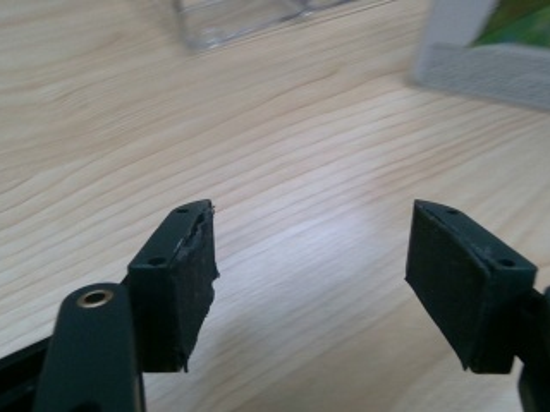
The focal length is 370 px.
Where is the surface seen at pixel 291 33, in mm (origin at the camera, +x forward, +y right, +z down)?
(226, 10, -105)

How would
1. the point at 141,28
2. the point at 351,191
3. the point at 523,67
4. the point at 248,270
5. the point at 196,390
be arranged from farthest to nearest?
the point at 141,28 → the point at 523,67 → the point at 351,191 → the point at 248,270 → the point at 196,390

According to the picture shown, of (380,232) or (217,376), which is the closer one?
(217,376)

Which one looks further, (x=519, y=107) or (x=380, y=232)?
(x=519, y=107)

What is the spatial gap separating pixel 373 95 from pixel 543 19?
0.076 meters

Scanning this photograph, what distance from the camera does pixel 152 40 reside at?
21.9 cm

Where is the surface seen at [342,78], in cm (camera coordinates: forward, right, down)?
(20.0, 3.7, -6.9)

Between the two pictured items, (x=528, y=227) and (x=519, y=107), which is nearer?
(x=528, y=227)

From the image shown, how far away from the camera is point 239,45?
0.712ft

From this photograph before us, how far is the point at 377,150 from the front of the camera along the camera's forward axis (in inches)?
6.66

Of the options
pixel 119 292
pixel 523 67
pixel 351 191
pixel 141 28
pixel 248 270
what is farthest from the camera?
pixel 141 28

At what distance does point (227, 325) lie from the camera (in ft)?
0.398

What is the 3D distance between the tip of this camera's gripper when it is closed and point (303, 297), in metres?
0.028

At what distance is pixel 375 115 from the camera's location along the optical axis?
0.600ft

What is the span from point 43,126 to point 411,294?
0.578 feet

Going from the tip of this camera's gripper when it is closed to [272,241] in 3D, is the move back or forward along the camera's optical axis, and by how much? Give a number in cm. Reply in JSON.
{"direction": "forward", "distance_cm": 2.7}

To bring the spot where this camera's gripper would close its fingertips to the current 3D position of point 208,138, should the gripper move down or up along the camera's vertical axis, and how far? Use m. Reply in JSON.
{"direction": "up", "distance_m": 0.039}

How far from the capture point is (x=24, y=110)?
18.1 cm

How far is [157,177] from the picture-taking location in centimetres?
15.7

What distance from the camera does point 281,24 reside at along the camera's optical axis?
231mm

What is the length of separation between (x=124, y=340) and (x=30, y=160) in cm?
14.3

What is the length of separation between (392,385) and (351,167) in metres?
0.087

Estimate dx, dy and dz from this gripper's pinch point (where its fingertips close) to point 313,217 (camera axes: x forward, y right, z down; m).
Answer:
(0.033, 0.006, -0.003)

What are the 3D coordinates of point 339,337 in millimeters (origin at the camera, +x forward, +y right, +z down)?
(120, 21, 42)

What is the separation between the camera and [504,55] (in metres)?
0.175

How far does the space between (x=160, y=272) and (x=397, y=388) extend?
84 millimetres
